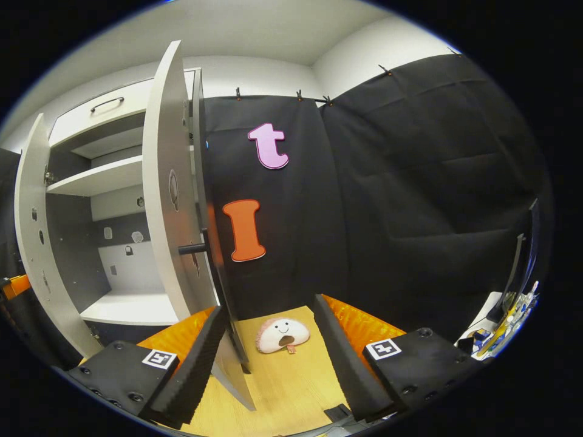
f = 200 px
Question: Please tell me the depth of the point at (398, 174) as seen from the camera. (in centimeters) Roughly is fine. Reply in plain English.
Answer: The point at (398, 174) is at a depth of 80 cm.

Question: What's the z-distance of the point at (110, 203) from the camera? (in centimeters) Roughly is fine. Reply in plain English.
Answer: The camera sees the point at (110, 203) at a depth of 47 cm.

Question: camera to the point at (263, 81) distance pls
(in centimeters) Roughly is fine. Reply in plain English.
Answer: The camera is separated from the point at (263, 81) by 102 cm.

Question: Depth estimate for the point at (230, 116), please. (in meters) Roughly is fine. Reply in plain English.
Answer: The estimated depth of the point at (230, 116) from the camera is 0.82 m.

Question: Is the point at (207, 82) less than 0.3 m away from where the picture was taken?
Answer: No

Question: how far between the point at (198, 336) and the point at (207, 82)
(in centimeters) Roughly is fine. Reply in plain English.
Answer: Between the point at (198, 336) and the point at (207, 82), the distance is 139 cm.

